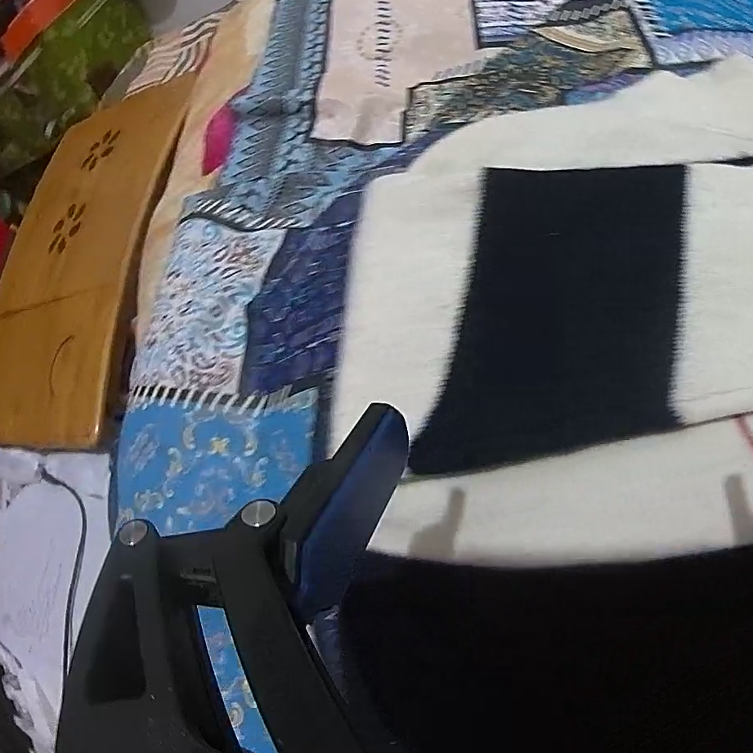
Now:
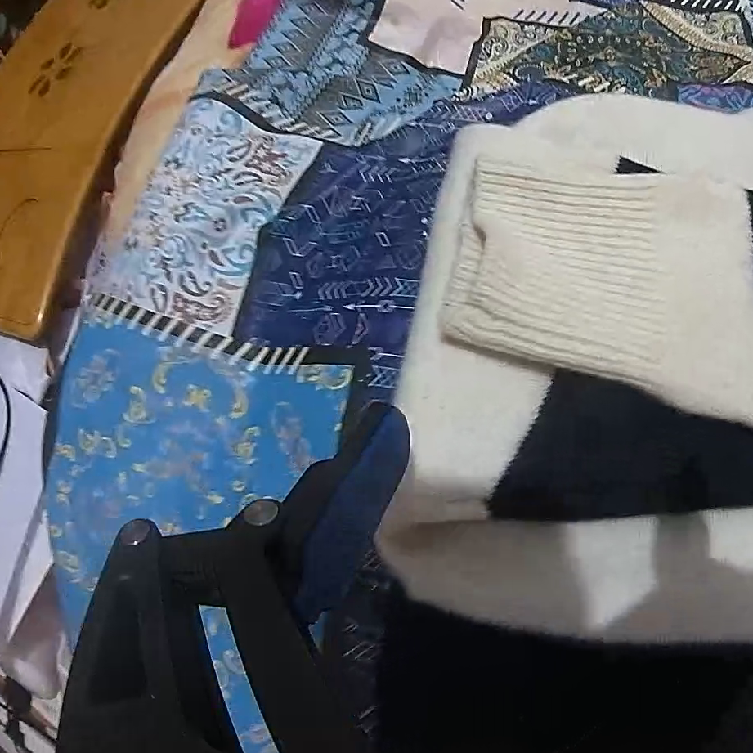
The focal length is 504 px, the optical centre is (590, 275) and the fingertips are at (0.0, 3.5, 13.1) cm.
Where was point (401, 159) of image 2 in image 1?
[338, 225]
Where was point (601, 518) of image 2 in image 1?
[537, 457]
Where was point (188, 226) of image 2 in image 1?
[191, 318]
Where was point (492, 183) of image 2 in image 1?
[388, 221]
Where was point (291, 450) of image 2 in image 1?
[286, 465]
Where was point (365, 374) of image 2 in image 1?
[324, 390]
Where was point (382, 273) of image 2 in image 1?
[331, 313]
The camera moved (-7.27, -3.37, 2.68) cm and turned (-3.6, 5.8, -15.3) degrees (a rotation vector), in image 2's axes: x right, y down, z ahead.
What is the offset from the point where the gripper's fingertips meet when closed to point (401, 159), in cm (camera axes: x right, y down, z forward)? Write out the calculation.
In image 1: (338, 225)
Lens distortion: too large to triangulate
Depth ≈ 24.3 cm
Right of the camera ≈ -9.8 cm
Down from the camera ≈ -6.0 cm
Offset = (right, down, depth) − fingertips = (-9.8, -6.0, 24.3) − (0.0, 3.5, 13.1) = (-9.8, -9.5, 11.2) cm
Between the fingers? no
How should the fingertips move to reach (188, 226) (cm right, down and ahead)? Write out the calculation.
In image 1: (191, 318)
Lens distortion: too large to triangulate
Depth ≈ 19.2 cm
Right of the camera ≈ -20.2 cm
Down from the camera ≈ -2.4 cm
Offset = (right, down, depth) − fingertips = (-20.2, -2.4, 19.2) − (0.0, 3.5, 13.1) = (-20.2, -5.9, 6.1) cm
Between the fingers? no
